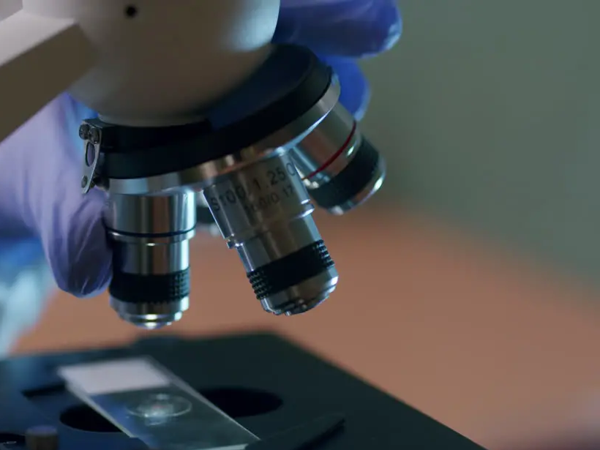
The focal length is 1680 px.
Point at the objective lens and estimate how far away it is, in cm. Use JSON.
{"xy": [273, 234], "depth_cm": 45.4}
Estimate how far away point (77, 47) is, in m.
0.441
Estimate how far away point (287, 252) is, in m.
0.453
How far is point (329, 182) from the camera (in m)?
0.479
